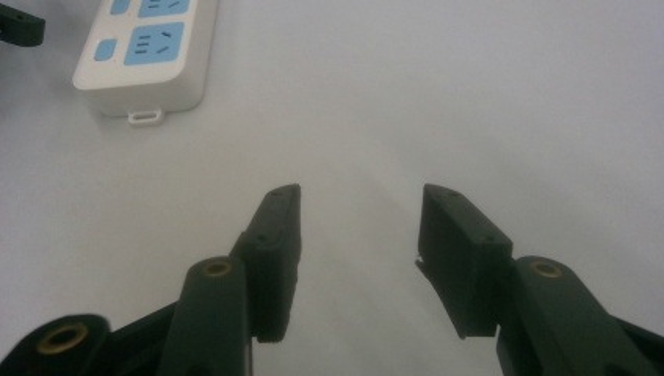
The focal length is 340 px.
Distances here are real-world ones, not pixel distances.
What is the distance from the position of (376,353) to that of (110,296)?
13.7 cm

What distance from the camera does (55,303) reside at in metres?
0.174

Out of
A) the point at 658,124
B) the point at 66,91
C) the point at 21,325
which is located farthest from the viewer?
the point at 66,91

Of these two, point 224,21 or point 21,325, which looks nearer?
point 21,325

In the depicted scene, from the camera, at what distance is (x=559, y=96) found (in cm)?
20.5

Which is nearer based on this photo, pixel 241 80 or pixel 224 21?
pixel 241 80

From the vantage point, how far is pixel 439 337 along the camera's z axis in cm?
15.4

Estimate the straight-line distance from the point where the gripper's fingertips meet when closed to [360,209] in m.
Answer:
0.072

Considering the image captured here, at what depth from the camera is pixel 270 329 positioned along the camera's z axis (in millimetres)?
76

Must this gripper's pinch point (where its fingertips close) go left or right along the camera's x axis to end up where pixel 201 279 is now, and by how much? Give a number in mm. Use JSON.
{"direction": "left", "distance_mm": 34}

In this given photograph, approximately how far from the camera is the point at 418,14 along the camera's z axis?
24.3 centimetres

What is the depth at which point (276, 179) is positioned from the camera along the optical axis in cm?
19.6

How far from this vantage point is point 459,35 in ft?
0.761

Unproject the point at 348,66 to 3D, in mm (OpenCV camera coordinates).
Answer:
(12, -82, 228)

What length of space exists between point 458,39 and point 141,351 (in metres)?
0.245

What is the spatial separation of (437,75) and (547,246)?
120 millimetres

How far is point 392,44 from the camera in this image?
233mm

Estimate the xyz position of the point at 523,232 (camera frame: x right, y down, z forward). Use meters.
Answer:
(0.098, 0.022, 0.172)

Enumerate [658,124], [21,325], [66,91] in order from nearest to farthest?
[21,325] < [658,124] < [66,91]

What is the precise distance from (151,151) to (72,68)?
0.110 metres

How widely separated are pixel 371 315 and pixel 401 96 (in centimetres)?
13.2

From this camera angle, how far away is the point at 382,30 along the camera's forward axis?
24.0 cm

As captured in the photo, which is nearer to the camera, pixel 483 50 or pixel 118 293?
pixel 118 293

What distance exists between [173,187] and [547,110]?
0.743 ft

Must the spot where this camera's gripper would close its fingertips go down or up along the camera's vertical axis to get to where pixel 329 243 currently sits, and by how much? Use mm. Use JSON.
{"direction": "down", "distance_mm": 20}

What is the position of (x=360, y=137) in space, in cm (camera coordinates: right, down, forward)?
(1.8, -3.1, 20.3)

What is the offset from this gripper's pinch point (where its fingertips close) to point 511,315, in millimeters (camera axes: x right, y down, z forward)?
(28, 18, -43)
